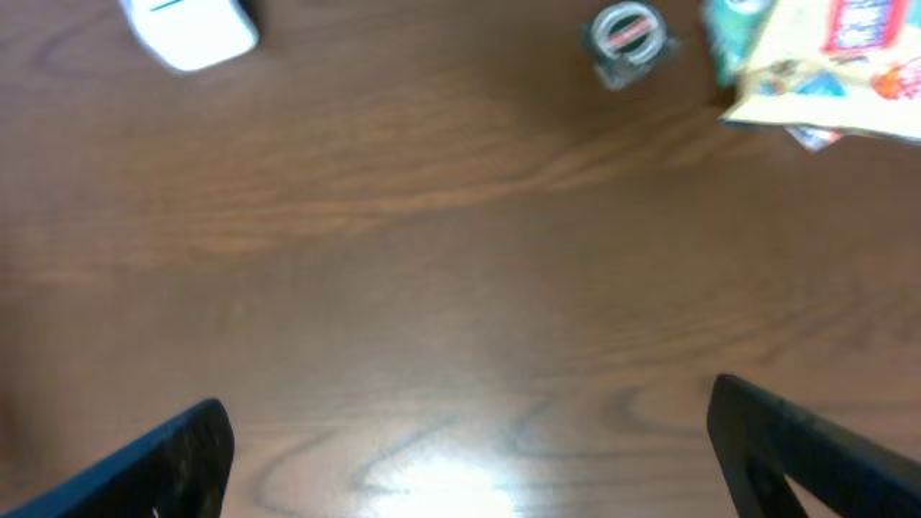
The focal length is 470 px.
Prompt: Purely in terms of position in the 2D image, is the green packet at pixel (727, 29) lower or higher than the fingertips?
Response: Higher.

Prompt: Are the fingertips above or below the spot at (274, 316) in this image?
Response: Below.

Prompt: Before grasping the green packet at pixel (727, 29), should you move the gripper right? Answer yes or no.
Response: Yes.

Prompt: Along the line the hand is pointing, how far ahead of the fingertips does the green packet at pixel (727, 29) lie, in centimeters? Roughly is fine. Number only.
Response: 37

